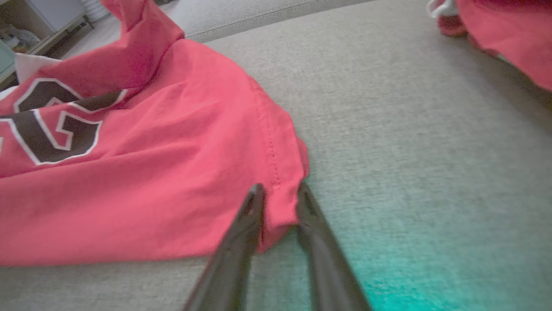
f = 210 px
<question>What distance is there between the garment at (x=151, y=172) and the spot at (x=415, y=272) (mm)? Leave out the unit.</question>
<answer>140</answer>
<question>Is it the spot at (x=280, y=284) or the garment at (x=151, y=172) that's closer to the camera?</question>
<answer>spot at (x=280, y=284)</answer>
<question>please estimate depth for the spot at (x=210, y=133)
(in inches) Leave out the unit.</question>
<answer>5.1</answer>
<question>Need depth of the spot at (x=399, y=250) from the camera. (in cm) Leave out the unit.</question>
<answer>8.9</answer>
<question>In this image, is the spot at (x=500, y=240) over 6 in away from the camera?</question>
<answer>No.</answer>
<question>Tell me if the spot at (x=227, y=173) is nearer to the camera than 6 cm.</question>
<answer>No.</answer>
